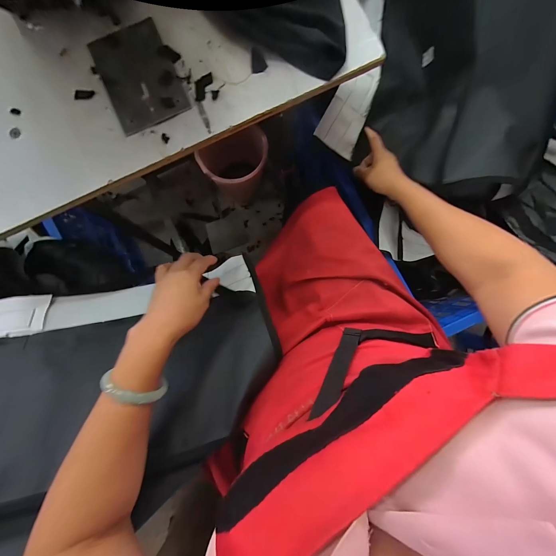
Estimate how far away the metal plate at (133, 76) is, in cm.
33.1
